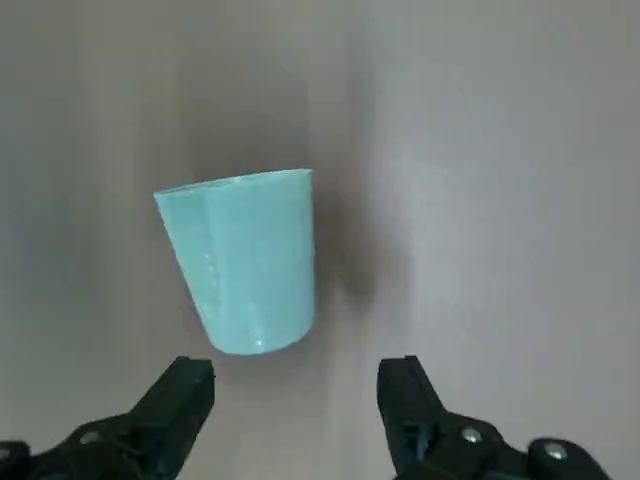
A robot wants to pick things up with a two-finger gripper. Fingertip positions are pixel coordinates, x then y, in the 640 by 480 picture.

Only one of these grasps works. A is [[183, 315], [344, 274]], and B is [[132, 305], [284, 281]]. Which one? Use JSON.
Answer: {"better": "A", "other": "finger_hits_object"}

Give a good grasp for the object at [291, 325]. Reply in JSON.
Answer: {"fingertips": [[180, 282], [331, 229]]}

